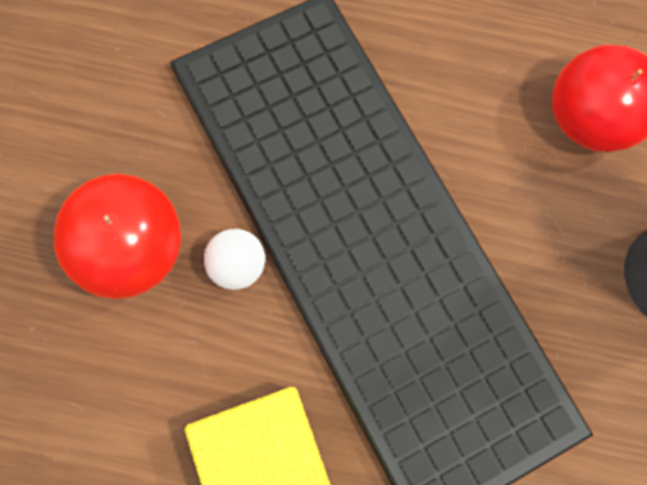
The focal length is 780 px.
**Question:** What's the depth of the keyboard seen at (380, 263) in this frame (metres)?
**Answer:** It's roughly 0.529 meters from the lens.

**Question:** what's the real distance the keyboard seen at (380, 263) to the ball seen at (234, 260)
Answer in metres.
**Answer:** Close to 0.101 meters.

**Question:** Guess how far the ball seen at (234, 260) is from the lens. Answer in metres.
**Answer:** Around 0.494 meters.

**Question:** Find the depth of point (234, 147). Answer in metres.
**Answer:** It's 0.533 meters away.

**Question:** From the camera, how far is point (46, 331) (metres)?
**Answer:** Point (46, 331) sits about 0.510 meters away.

**Question:** Give me the range from the camera to point (357, 153). Answer in metres.
**Answer:** Depth: 0.545 meters.

**Question:** Looking at this photo, what's the depth of point (202, 112) (metres)?
**Answer:** The depth is 0.540 meters.

**Question:** What's the camera depth reading for point (388, 459) (metres)?
**Answer:** Close to 0.502 meters.

